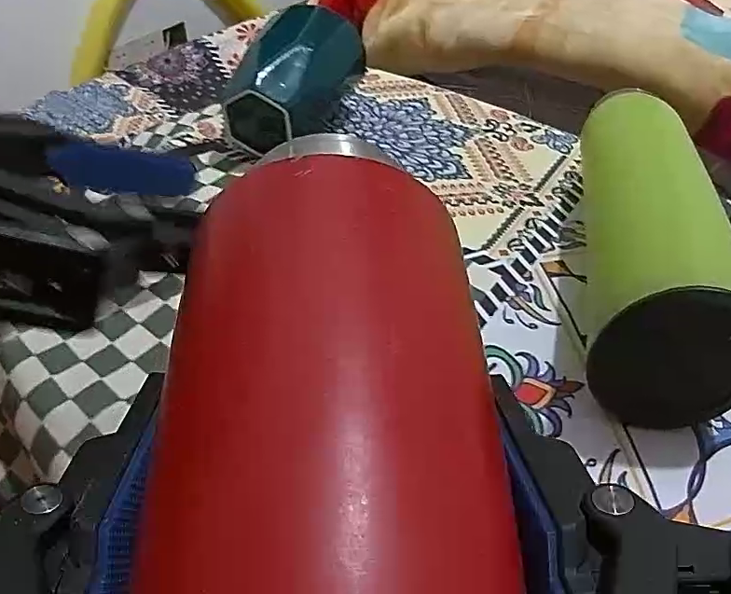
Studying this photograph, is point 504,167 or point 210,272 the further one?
point 504,167

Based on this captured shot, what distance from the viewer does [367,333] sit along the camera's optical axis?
0.302 feet

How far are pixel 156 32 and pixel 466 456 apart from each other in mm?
1417

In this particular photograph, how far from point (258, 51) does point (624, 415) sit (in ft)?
0.857

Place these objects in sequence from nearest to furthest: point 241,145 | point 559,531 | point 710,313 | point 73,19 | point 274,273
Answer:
point 559,531 < point 274,273 < point 710,313 < point 241,145 < point 73,19

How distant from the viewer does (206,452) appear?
80 millimetres

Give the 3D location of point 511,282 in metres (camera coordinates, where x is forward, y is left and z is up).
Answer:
(0.245, -0.063, 0.006)

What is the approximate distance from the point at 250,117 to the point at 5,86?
1.037m

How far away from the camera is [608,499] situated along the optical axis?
0.258ft

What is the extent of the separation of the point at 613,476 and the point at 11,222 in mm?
184

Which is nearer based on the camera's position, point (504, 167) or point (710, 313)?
point (710, 313)

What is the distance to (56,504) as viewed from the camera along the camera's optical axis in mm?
73

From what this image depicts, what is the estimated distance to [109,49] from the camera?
1.135 meters

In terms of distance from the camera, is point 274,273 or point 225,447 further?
point 274,273

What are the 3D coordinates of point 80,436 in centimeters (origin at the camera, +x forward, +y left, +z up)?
(18.0, 9.8, -5.1)

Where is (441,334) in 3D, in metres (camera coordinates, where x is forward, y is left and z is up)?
(0.100, -0.013, -0.007)

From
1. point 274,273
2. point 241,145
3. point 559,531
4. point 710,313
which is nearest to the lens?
point 559,531

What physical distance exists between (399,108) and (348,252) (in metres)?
0.292

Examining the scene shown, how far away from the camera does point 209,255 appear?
0.371 ft

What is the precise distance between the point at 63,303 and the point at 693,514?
0.190 metres

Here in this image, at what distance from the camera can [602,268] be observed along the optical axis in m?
0.186

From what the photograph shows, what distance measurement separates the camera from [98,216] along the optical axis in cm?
11.2

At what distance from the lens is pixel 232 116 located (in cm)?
30.0
